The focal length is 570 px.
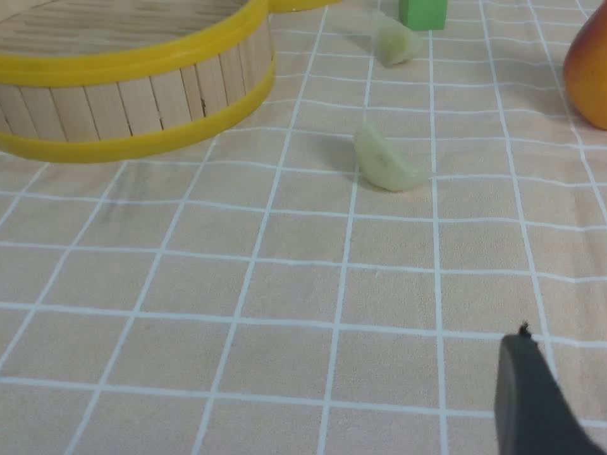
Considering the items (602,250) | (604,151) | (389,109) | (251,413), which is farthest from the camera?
(389,109)

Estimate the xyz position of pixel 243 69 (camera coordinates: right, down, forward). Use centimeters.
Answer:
(-4.1, -10.8, 40.1)

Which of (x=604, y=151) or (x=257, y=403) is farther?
(x=604, y=151)

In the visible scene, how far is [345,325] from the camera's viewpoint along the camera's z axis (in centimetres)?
27.4

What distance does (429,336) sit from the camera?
0.266 m

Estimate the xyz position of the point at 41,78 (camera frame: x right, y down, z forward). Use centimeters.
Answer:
(-14.9, -8.5, 34.6)

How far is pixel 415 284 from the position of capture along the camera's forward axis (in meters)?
0.291

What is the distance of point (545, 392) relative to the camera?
0.086m

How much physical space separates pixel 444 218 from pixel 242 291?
0.403 feet

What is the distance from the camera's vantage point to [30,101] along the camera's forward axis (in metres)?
0.359

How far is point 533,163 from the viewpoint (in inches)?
14.19

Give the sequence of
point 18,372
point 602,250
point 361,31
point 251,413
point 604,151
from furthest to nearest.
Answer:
point 361,31 > point 604,151 > point 602,250 > point 18,372 > point 251,413

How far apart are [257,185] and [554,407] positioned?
0.946 ft

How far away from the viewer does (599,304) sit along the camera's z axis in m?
0.274

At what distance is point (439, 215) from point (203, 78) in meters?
0.174

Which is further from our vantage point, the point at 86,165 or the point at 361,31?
the point at 361,31

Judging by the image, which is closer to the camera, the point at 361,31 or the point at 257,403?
the point at 257,403

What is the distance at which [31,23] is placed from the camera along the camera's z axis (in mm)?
481

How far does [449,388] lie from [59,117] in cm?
27.7

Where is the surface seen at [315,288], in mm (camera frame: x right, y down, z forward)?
(6, 31, 293)

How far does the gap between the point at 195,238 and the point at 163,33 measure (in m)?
0.213

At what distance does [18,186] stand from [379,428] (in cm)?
26.7

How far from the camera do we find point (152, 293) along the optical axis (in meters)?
0.297
